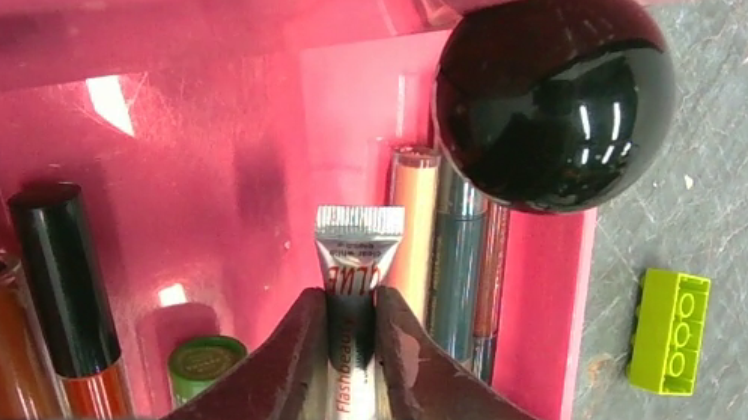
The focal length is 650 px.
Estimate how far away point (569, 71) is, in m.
0.074
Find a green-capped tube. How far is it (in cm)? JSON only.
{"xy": [203, 365], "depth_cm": 15.3}
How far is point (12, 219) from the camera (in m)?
0.128
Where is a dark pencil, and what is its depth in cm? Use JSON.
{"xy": [455, 277], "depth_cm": 18.9}
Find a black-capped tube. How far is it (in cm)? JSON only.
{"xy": [63, 285], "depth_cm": 12.9}
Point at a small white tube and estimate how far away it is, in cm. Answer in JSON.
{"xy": [358, 244], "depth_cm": 12.3}
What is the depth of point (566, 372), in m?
0.211
